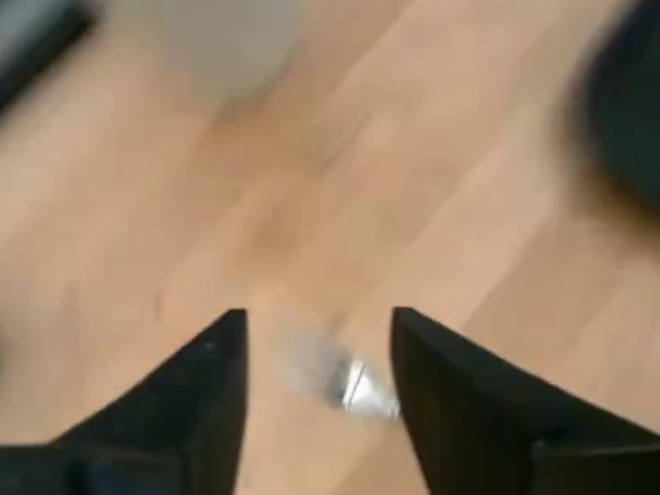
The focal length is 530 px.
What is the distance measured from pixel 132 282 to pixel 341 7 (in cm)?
20.8

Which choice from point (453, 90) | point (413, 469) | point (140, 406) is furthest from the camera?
point (453, 90)

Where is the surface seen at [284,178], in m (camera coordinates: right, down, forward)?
(-0.027, -0.039, 0.298)

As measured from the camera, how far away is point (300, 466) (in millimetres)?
262

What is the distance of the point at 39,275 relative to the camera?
285 mm

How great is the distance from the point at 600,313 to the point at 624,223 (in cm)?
5.0

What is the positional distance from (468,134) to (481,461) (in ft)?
0.839

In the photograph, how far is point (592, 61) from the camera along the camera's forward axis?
312mm

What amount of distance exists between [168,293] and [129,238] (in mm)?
40

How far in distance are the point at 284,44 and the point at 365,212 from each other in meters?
0.104

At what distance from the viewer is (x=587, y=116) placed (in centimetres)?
30.4

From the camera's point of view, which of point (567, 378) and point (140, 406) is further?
point (567, 378)

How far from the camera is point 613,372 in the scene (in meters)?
0.272

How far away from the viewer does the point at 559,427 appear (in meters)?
0.061

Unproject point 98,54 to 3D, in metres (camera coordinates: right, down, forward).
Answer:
(-0.147, -0.123, 0.319)

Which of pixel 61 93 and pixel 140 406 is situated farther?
pixel 61 93

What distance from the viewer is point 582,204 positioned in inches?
11.52

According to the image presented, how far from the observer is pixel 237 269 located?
286 millimetres

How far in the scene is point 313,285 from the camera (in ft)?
0.929

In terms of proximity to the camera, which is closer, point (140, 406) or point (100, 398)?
point (140, 406)

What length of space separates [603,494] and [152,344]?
25.8 cm

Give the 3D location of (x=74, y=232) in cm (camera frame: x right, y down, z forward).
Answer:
(-14.8, -0.9, 29.1)

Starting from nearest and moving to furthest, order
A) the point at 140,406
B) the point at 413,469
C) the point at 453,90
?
the point at 140,406 → the point at 413,469 → the point at 453,90
